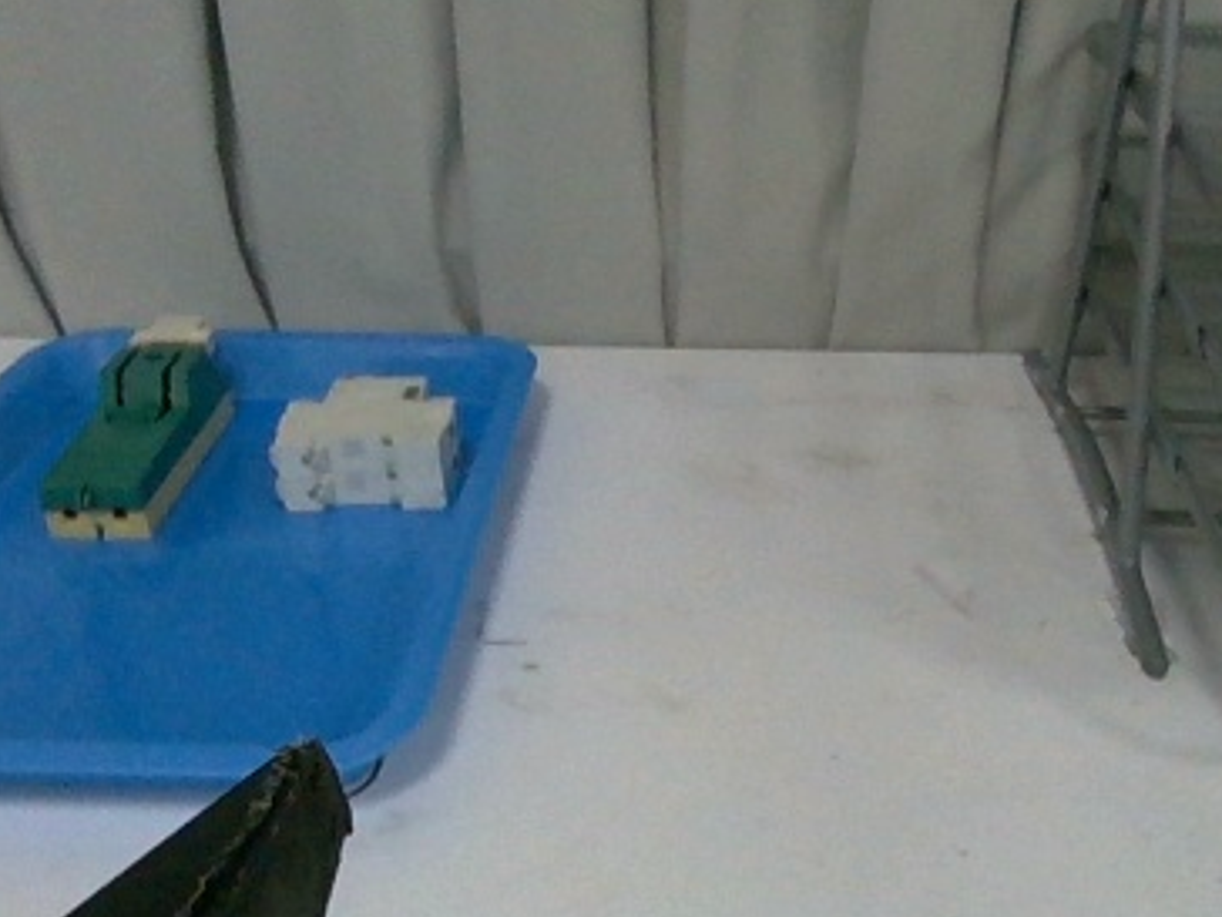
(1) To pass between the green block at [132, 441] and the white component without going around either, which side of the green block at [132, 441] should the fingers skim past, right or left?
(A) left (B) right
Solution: B
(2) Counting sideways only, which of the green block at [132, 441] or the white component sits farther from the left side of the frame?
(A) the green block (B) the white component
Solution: B
